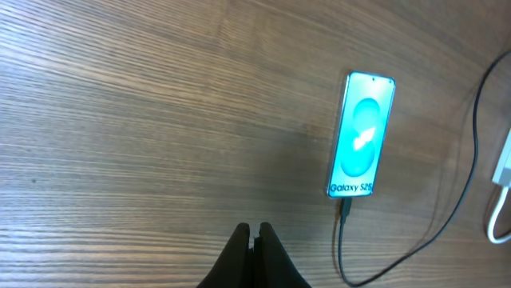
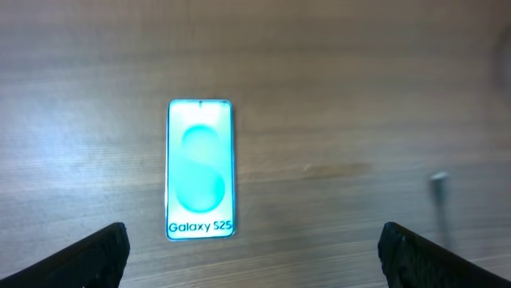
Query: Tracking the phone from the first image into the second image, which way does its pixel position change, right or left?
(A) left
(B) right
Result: A
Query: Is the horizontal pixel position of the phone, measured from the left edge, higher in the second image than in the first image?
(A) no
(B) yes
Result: A
